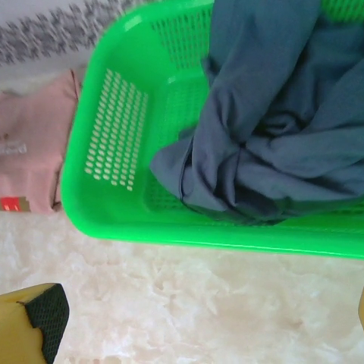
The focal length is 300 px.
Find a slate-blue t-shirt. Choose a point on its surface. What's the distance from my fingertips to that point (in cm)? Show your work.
Where the fingertips would meet: at (213, 297), depth ≈ 9.3 cm
Slate-blue t-shirt: at (295, 129), depth ≈ 26.4 cm
Forward = object depth − fingertip depth = 26.4 − 9.3 = 17.1 cm
Right of the fingertips ≈ 7.4 cm
Down from the fingertips ≈ -8.5 cm
Distance = √(forward² + right² + down²) = √(17.1² + 7.4² + (-8.5)²) = 20.5 cm
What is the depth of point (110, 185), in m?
0.346
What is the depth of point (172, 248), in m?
0.349
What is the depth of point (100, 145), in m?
0.337
